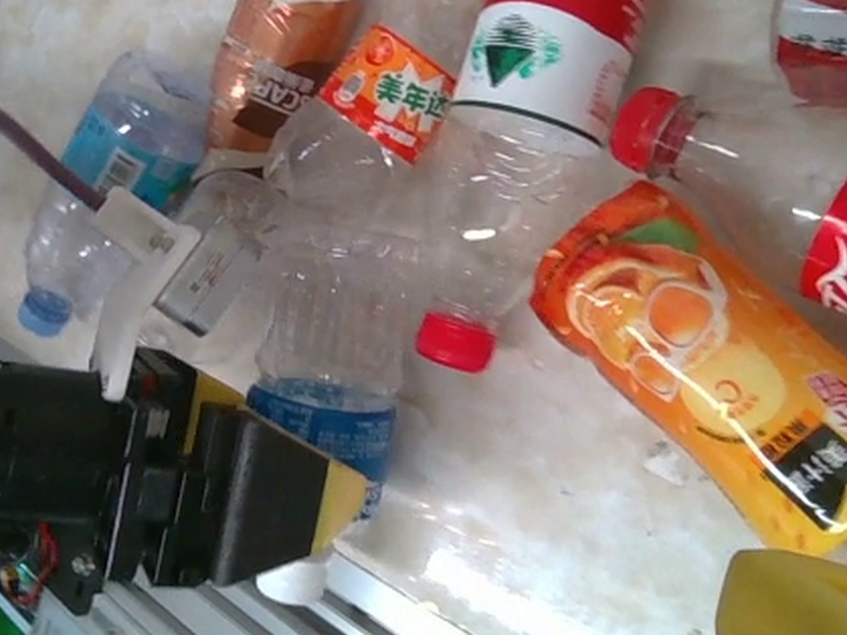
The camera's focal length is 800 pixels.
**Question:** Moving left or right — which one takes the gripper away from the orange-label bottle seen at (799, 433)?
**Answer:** left

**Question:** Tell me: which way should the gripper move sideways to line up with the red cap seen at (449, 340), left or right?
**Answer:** right

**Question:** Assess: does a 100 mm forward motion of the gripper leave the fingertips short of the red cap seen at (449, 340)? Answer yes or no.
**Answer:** yes

